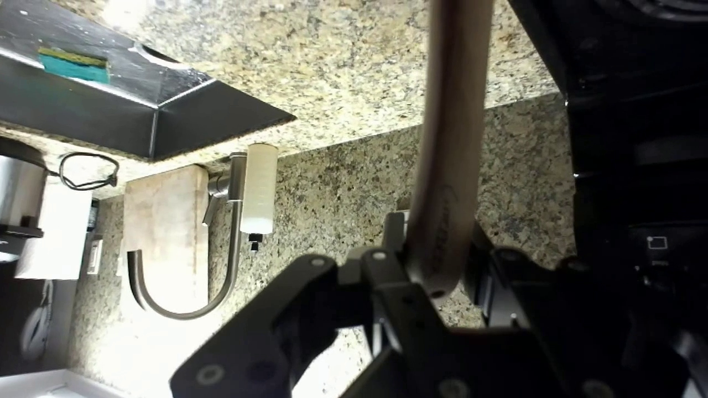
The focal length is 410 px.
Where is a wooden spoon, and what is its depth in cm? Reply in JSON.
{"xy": [459, 99], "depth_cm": 13.3}
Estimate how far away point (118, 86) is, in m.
0.94
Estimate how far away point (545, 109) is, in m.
0.57
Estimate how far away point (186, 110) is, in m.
0.95
